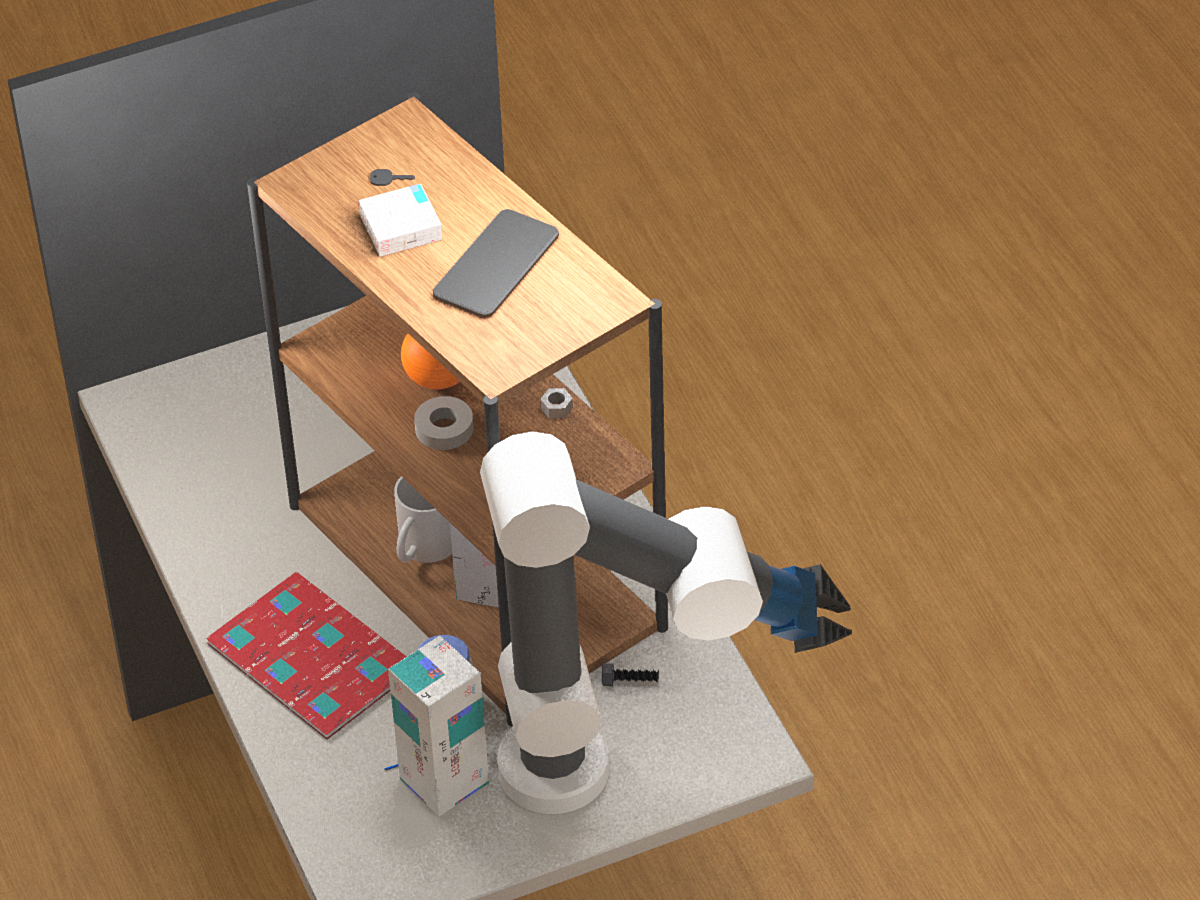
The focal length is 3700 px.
* **nearer of the point at (836,669) and the nut seen at (556,397):** The nut seen at (556,397).
* **true distance the nut seen at (556,397) to the box seen at (439,725):** 1.4 feet.
* **the point at (291,486) to the phone seen at (495,263) dist:** 2.0 feet.
* **dist the bolt seen at (626,675) to the point at (426,263):** 1.9 feet.
* **the phone seen at (495,263) z-depth:** 13.4 feet.
* **further back: the bolt seen at (626,675) or the point at (668,15):** The point at (668,15).
* **nearest to cam (the point at (584,888)|the box seen at (439,725)):** The box seen at (439,725).
